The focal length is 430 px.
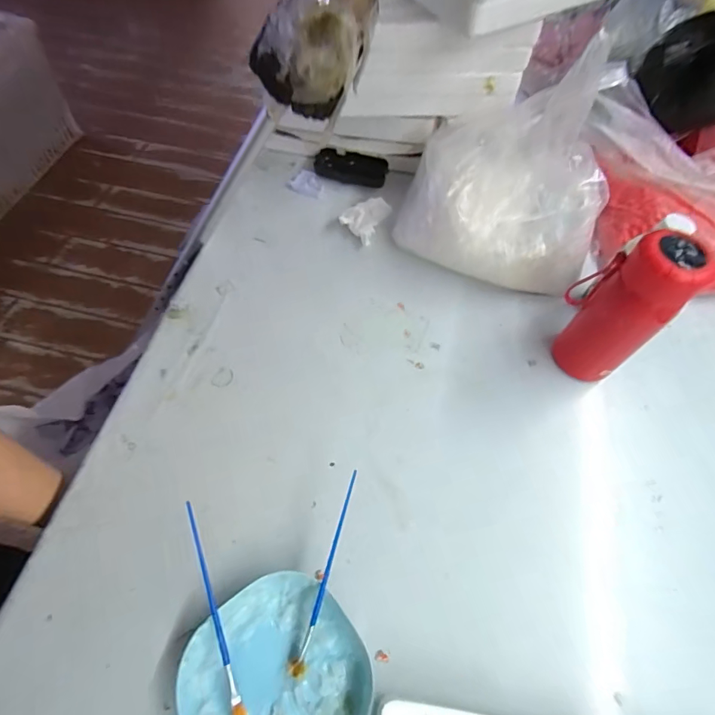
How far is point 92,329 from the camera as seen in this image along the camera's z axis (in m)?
1.403

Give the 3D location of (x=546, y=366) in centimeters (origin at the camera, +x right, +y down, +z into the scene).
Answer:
(22.6, 1.0, 51.1)

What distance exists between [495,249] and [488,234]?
0.020 meters

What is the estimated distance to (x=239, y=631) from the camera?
0.352 m

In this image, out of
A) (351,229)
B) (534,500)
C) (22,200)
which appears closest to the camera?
(534,500)

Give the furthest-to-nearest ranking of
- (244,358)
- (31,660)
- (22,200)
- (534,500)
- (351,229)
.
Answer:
(22,200) → (351,229) → (244,358) → (534,500) → (31,660)

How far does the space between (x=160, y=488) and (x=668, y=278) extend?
49.7 centimetres

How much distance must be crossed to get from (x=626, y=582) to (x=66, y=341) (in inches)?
61.29

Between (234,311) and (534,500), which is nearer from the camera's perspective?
(534,500)

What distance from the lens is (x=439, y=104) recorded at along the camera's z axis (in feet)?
1.900

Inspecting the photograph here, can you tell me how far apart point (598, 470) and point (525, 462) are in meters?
0.078

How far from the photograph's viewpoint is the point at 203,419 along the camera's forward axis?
45.3 centimetres

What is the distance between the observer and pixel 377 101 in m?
0.573

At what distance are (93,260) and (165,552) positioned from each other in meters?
1.485

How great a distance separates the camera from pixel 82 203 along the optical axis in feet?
5.701

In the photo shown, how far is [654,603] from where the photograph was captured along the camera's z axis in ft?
1.295

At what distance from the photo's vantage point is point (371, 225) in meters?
0.590

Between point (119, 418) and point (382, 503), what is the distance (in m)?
0.285

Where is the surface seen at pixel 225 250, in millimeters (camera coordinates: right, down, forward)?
(-180, -145, 580)

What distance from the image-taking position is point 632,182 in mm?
593

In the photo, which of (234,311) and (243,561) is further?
(234,311)

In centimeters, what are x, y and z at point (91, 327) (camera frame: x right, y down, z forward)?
(-87.8, -10.0, 140.8)

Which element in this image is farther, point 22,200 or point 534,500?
point 22,200
